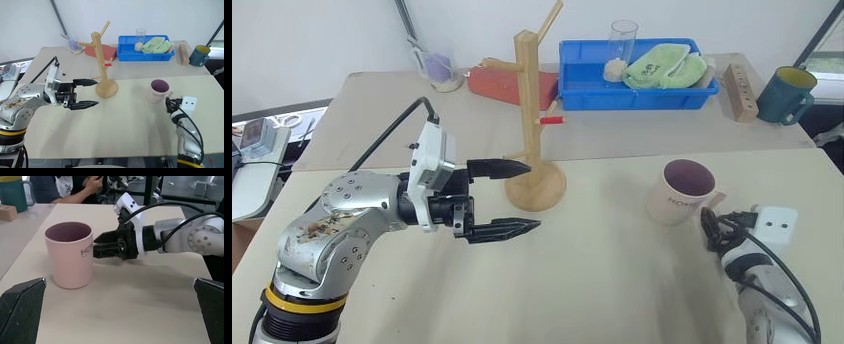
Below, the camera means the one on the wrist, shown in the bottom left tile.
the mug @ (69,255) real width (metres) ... 0.076
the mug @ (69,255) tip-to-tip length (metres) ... 0.124
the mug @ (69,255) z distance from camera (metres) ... 0.366
